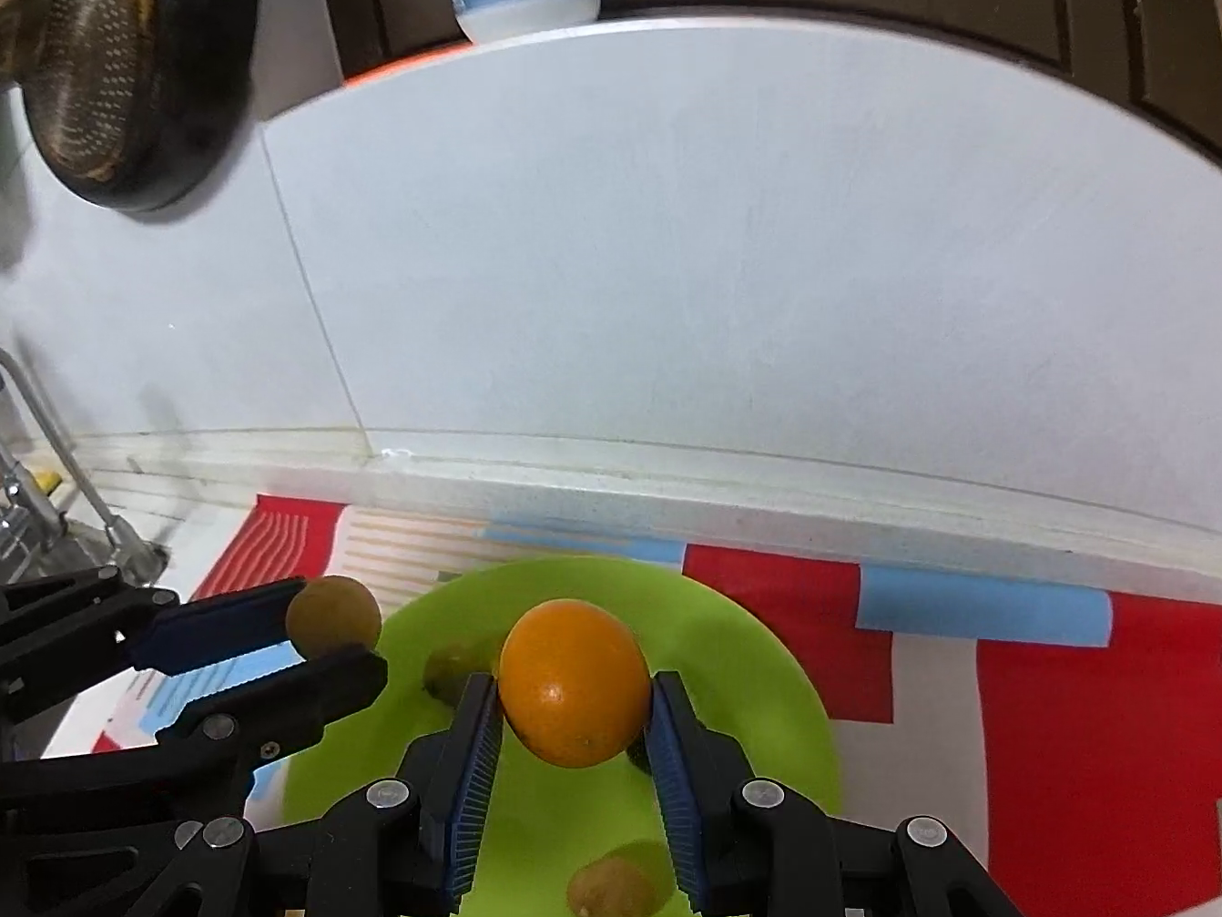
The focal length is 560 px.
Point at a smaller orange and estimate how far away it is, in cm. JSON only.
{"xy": [572, 665], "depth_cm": 10.6}
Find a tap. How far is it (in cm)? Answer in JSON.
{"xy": [137, 557], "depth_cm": 33.8}
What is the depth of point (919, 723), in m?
0.195
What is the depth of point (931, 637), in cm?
21.9
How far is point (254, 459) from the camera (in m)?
0.337
